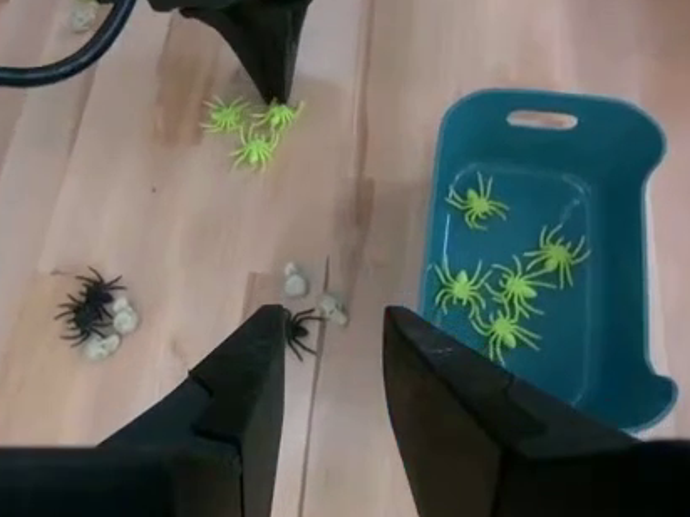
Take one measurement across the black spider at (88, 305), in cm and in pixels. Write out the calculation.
True size ≈ 4.2 cm
Edge pixels: (74, 345), (100, 274)
Size in pixels = √((100 − 74)² + (345 − 274)²) = 76 px
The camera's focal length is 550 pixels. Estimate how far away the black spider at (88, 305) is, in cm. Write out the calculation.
Distance from the camera = focal length × true size / size in pixels = 550 × 4.2 / 76 = 30.4 cm
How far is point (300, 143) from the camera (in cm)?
33.8
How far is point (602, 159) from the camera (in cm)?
28.1
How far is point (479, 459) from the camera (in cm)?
6.6
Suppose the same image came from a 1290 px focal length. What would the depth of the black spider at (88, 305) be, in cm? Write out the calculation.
Distance from the camera = focal length × true size / size in pixels = 1290 × 4.2 / 76 = 71.3 cm
